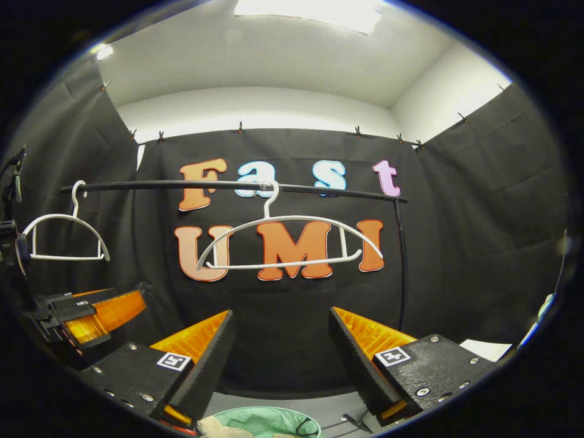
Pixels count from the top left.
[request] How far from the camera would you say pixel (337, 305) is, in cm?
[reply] About 94.2 cm from the camera.
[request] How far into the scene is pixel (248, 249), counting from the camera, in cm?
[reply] Around 99.2 cm.
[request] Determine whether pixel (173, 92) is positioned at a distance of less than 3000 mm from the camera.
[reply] yes
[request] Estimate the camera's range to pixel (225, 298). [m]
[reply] It's about 0.892 m away.
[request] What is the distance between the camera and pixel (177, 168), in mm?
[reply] Approximately 976 mm.
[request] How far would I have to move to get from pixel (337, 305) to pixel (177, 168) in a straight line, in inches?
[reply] That's roughly 50.3 in.
